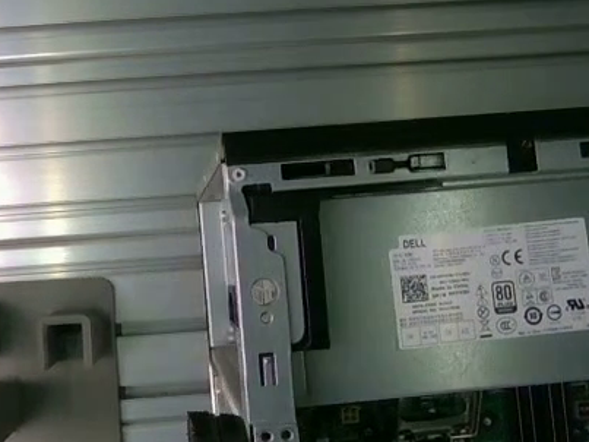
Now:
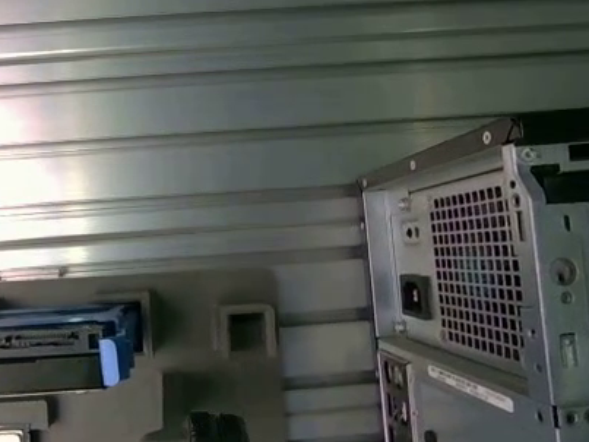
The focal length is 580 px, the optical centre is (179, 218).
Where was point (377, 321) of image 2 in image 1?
[212, 331]
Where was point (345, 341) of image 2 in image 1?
[184, 351]
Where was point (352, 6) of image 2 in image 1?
[197, 18]
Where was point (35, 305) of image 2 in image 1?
out of view
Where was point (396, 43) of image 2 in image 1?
[241, 54]
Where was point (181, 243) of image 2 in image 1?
[22, 253]
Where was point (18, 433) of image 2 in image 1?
out of view
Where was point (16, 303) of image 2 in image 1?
out of view
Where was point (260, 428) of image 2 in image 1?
[96, 437]
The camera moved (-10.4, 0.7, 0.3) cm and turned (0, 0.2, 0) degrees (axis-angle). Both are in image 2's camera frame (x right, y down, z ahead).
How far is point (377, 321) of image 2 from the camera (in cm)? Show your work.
Match in image 1: (212, 331)
Lens distortion: small
Corrected for the turn = (212, 331) rotated by (0, -0.2, 0) degrees = (210, 331)
Parallax in x = 210 - 377 = -167 px
Pixels from centre = 210 - 179 = 31 px
Depth = (focal length * move right - pixels from centre * move ahead) / parallax = (580 * (-10.4) - 31 * 0.3) / (-167) = (-6032 - 9.3) / (-167) = -6041.3 / (-167) = 36.2 cm
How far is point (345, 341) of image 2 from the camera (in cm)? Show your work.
Match in image 1: (184, 351)
Lens distortion: small
Corrected for the turn = (184, 351) rotated by (0, -0.2, 0) degrees = (182, 351)
Parallax in x = 182 - 345 = -163 px
Pixels from centre = 182 - 179 = 3 px
Depth = (focal length * move right - pixels from centre * move ahead) / parallax = (580 * (-10.4) - 3 * 0.3) / (-163) = (-6032 - 0.9) / (-163) = -6032.9 / (-163) = 37.0 cm
